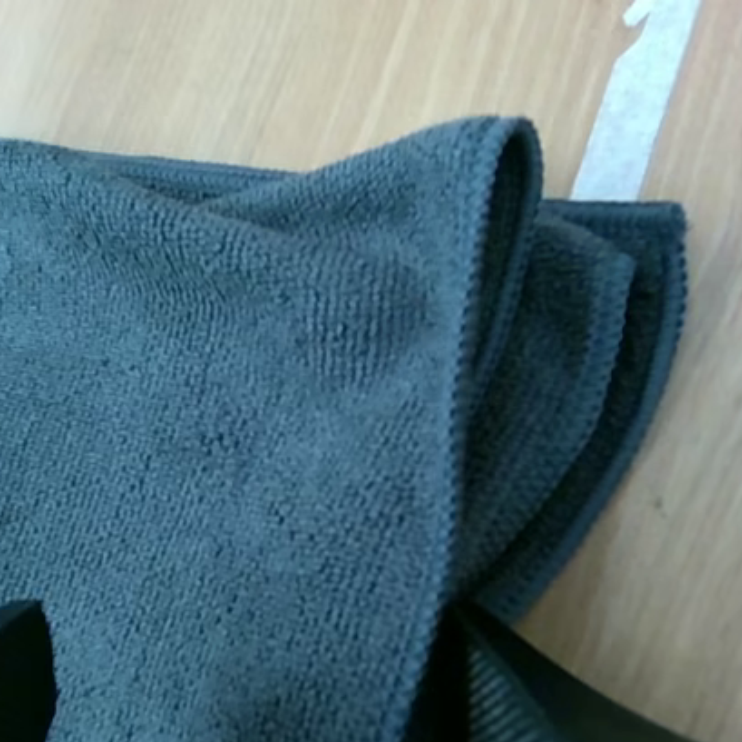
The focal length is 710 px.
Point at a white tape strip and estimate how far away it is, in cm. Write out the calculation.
Location: (641, 82)
Edge pixels: (607, 90), (664, 108)
Size in pixels = sqrt((664 - 607)^2 + (108 - 90)^2) = 60 px
Physical size: about 1.1 cm
Distance = focal length * physical size / size in pixels = 710 * 1.1 / 60 = 13.0 cm
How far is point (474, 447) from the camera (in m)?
0.116
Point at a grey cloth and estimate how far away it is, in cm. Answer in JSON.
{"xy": [238, 416], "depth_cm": 14.0}
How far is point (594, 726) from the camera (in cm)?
7.2
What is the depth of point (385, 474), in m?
0.119
